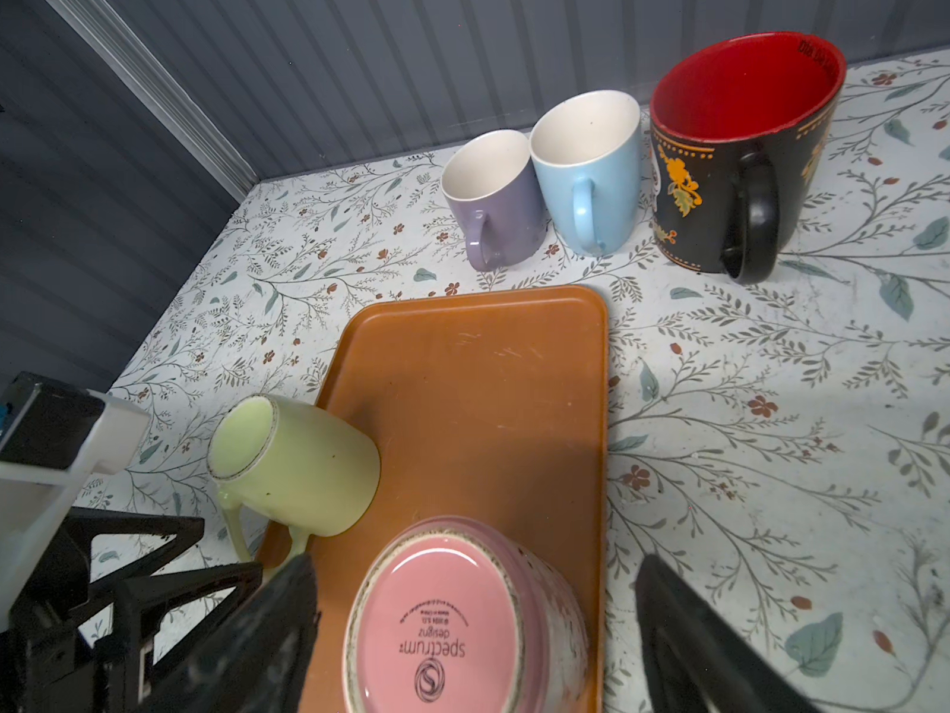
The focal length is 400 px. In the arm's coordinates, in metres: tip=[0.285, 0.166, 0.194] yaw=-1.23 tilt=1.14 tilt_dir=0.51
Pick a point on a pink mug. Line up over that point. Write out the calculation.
Pink mug: pixel (467, 634)
Spot straight below the gripper: (541, 608)
Error right in the picture ≈ -0.028 m
Error up in the picture ≈ -0.007 m
Picture right, in the arm's axes = (cos(yaw), sin(yaw)) = (cos(-1.23), sin(-1.23)) = (0.334, -0.942)
Picture up, in the arm's axes = (-sin(yaw), cos(yaw)) = (0.942, 0.334)
Move = error right * picture right + error up * picture up = -0.028 * (0.334, -0.942) + (-0.007) * (0.942, 0.334) = (-0.016, 0.024) m
Goal = tip + move = (0.285, 0.166) + (-0.016, 0.024) = (0.269, 0.190) m
Length of the move = sqrt((-0.016)^2 + 0.024^2) = 0.029 m
Lined up before moving (within 0.02 m)? 0.029 >= 0.02, so no
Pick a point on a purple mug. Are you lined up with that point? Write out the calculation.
Purple mug: pixel (503, 191)
Spot straight below the gripper: (541, 608)
Error right in the picture ≈ -0.007 m
Error up in the picture ≈ 0.277 m
Picture right, in the arm's axes = (cos(yaw), sin(yaw)) = (cos(-1.23), sin(-1.23)) = (0.334, -0.942)
Picture up, in the arm's axes = (-sin(yaw), cos(yaw)) = (0.942, 0.334)
Move = error right * picture right + error up * picture up = -0.007 * (0.334, -0.942) + 0.277 * (0.942, 0.334) = (0.259, 0.099) m
Goal = tip + move = (0.285, 0.166) + (0.259, 0.099) = (0.544, 0.265) m
Length of the move = sqrt(0.259^2 + 0.099^2) = 0.277 m
Lined up (within 0.02 m)? 0.277 >= 0.02, so no
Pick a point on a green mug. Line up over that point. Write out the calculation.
Green mug: pixel (293, 464)
Spot straight below the gripper: (541, 608)
Error right in the picture ≈ -0.164 m
Error up in the picture ≈ 0.085 m
Picture right, in the arm's axes = (cos(yaw), sin(yaw)) = (cos(-1.23), sin(-1.23)) = (0.334, -0.942)
Picture up, in the arm's axes = (-sin(yaw), cos(yaw)) = (0.942, 0.334)
Move = error right * picture right + error up * picture up = -0.164 * (0.334, -0.942) + 0.085 * (0.942, 0.334) = (0.025, 0.183) m
Goal = tip + move = (0.285, 0.166) + (0.025, 0.183) = (0.310, 0.349) m
Length of the move = sqrt(0.025^2 + 0.183^2) = 0.185 m
Lined up before moving (within 0.02 m)? 0.185 >= 0.02, so no
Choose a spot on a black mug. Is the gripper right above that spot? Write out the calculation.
Black mug: pixel (744, 102)
Spot straight below the gripper: (541, 608)
Error right in the picture ≈ 0.180 m
Error up in the picture ≈ 0.294 m
Picture right, in the arm's axes = (cos(yaw), sin(yaw)) = (cos(-1.23), sin(-1.23)) = (0.334, -0.942)
Picture up, in the arm's axes = (-sin(yaw), cos(yaw)) = (0.942, 0.334)
Move = error right * picture right + error up * picture up = 0.180 * (0.334, -0.942) + 0.294 * (0.942, 0.334) = (0.337, -0.071) m
Goal = tip + move = (0.285, 0.166) + (0.337, -0.071) = (0.622, 0.095) m
Length of the move = sqrt(0.337^2 + (-0.071)^2) = 0.344 m
Lined up (within 0.02 m)? 0.344 >= 0.02, so no
